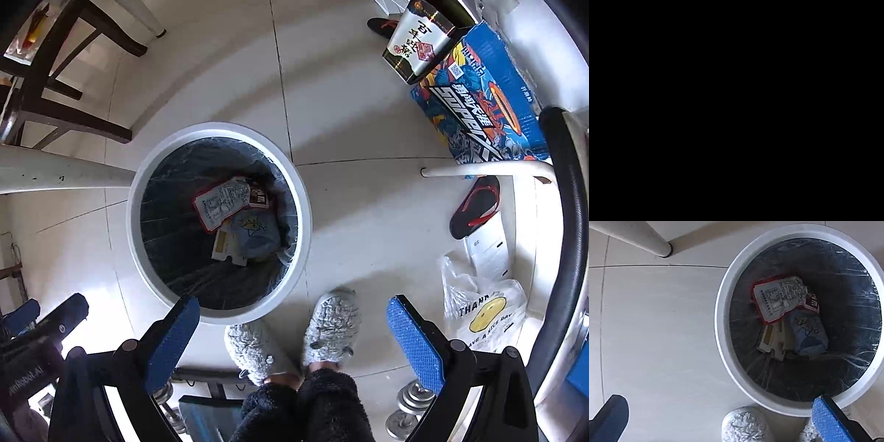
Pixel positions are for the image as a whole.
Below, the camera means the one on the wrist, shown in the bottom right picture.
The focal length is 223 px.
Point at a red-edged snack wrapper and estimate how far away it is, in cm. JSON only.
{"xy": [777, 299], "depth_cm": 40.5}
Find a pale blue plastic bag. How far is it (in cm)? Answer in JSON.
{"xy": [808, 332], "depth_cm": 38.8}
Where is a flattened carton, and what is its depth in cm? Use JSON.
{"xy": [770, 341], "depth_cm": 41.7}
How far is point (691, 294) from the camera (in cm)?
54.4
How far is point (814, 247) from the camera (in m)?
0.28
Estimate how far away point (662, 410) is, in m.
0.58
